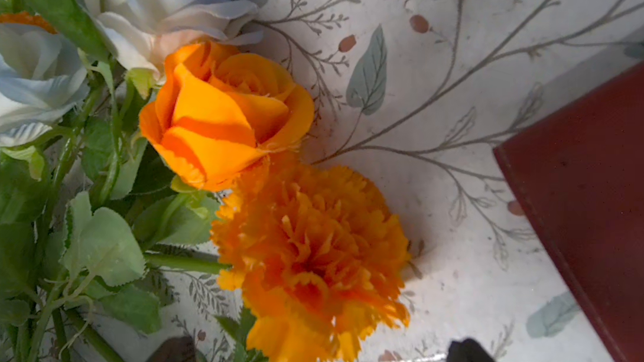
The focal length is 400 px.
Treating the image as a 2D array with row 0 at the bottom, is the orange marigold in a higher-numbered row than the orange rose near (225,110)?

no

If the orange rose near (225,110) were pushed to the right in the image, would it end up nearer the photo's centre?

yes

Suppose I mirror this picture across its horizontal axis. Would the orange rose near (225,110) then appear on the right or left?

left

